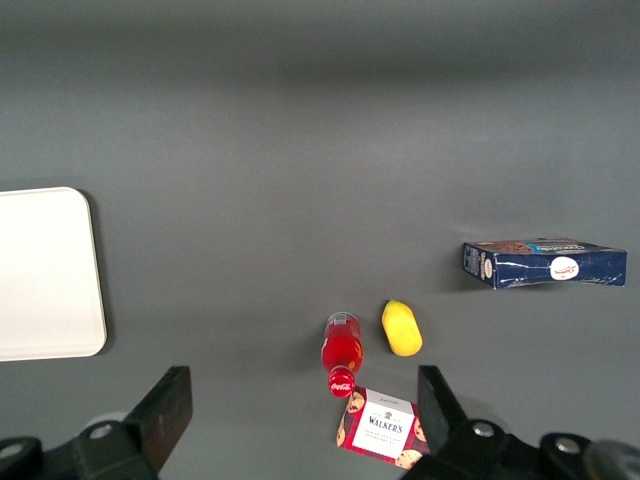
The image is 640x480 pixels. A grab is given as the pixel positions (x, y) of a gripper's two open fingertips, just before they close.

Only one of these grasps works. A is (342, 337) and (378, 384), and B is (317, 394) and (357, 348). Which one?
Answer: B

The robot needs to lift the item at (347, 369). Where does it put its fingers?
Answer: [[318, 353], [365, 391]]

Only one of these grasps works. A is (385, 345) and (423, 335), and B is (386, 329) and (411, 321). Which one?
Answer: A

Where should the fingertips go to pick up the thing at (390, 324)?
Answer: [[378, 333], [420, 319]]

